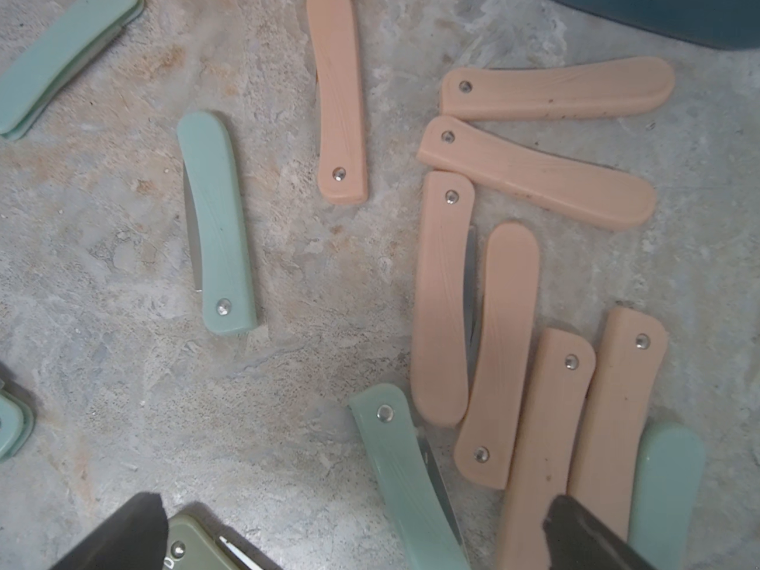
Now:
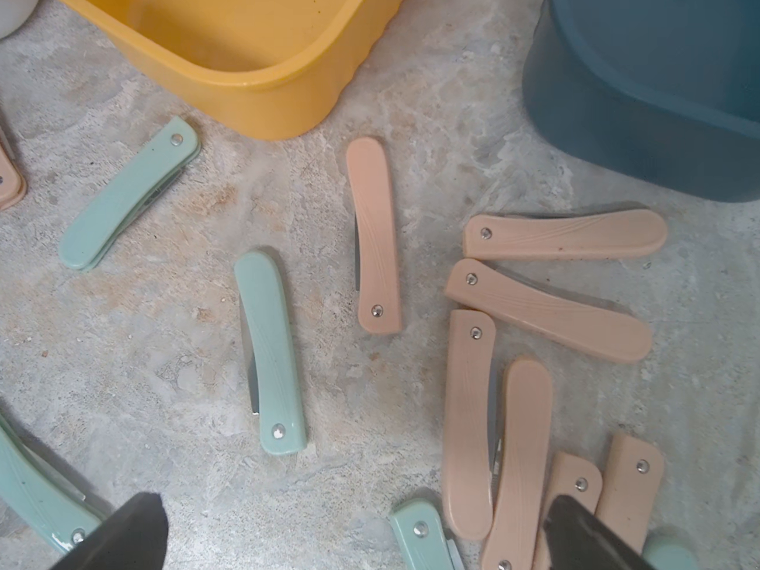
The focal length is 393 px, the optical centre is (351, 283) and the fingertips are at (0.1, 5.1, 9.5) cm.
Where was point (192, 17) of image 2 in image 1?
out of view
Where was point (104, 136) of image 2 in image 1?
out of view
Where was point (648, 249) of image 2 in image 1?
[652, 101]
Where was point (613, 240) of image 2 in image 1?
[611, 90]
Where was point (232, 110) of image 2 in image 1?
out of view
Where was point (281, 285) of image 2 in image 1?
[231, 151]
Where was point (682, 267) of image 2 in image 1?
[691, 127]
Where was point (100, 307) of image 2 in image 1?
[27, 180]
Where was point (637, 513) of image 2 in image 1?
[635, 394]
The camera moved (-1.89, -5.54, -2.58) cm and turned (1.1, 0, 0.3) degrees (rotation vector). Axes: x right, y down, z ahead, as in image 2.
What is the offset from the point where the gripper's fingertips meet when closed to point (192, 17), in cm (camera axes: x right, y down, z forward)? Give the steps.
Match in image 1: out of view, so can't triangulate
Depth by eye ≈ 24.1 cm
Right of the camera ≈ -9.8 cm
Down from the camera ≈ -15.2 cm
From the fingertips = (right, down, depth) - fingertips = (-9.8, -15.2, 24.1) - (0.1, 5.1, 9.5) = (-9.9, -20.3, 14.6) cm
Between the fingers? no
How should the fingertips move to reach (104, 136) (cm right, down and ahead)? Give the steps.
Match in image 1: out of view, so can't triangulate
Depth by eye ≈ 23.9 cm
Right of the camera ≈ -15.0 cm
Down from the camera ≈ -8.4 cm
From the fingertips = (right, down, depth) - fingertips = (-15.0, -8.4, 23.9) - (0.1, 5.1, 9.5) = (-15.1, -13.5, 14.4) cm
Between the fingers? no
